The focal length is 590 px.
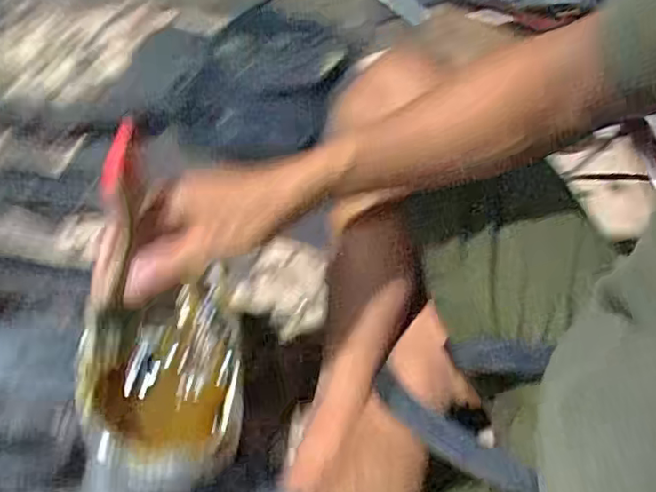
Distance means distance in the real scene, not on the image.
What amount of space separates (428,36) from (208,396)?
592 mm

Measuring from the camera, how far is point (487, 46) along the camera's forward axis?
860 mm

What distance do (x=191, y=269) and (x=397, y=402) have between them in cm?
20.6

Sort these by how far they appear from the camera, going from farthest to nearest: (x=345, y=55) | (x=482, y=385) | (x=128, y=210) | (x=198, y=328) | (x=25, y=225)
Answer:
(x=345, y=55) > (x=25, y=225) > (x=198, y=328) > (x=482, y=385) > (x=128, y=210)

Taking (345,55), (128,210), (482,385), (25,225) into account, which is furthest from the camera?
(345,55)

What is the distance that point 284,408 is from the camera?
2.048 feet

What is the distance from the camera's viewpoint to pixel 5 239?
69.8cm

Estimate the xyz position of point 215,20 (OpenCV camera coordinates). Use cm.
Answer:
(-16.9, -33.9, 89.4)

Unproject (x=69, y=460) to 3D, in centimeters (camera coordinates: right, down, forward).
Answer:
(-25.2, 21.0, 58.1)

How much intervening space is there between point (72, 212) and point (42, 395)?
0.733ft

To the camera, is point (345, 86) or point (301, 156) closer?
point (301, 156)

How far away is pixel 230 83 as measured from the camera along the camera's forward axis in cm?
76.2

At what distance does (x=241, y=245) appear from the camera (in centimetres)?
42.4

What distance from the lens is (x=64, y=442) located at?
0.587 m

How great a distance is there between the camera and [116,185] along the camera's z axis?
391 millimetres

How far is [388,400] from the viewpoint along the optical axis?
500 mm

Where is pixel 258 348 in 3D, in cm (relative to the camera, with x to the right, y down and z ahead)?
(-7.6, 11.2, 65.1)

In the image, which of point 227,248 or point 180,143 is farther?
point 180,143

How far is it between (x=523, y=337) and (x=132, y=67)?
2.011ft

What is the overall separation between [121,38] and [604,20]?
0.663 meters

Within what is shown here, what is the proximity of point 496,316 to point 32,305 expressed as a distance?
47.8 cm

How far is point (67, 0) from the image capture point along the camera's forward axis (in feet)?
2.884

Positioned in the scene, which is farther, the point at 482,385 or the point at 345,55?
the point at 345,55
